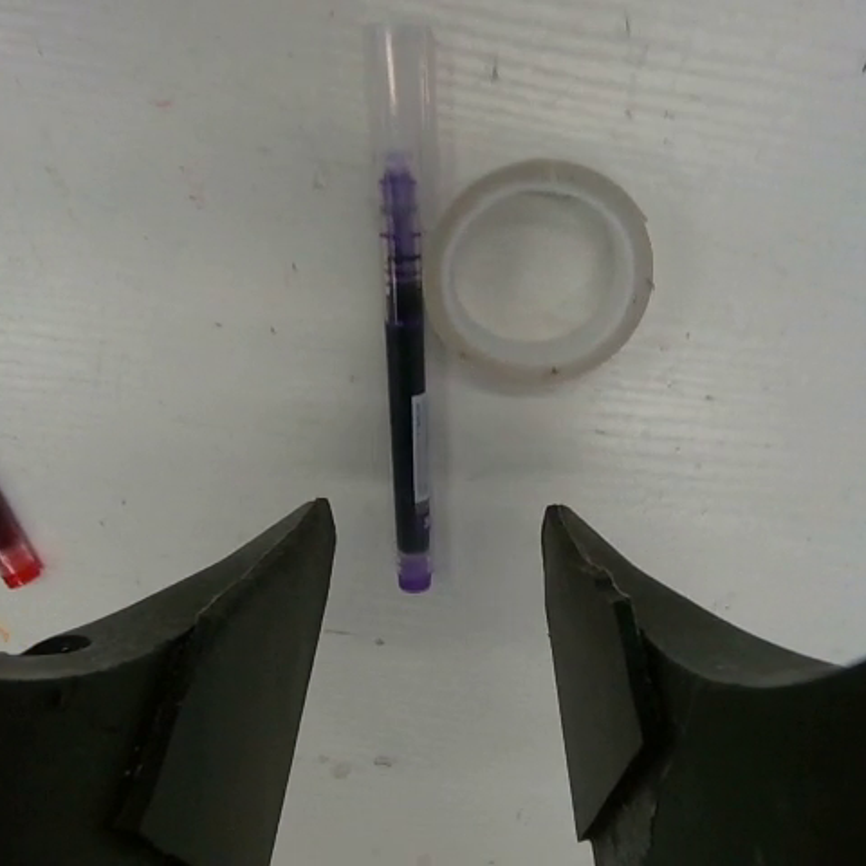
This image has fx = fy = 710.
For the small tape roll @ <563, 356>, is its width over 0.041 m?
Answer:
Yes
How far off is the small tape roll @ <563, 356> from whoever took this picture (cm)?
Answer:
17.4
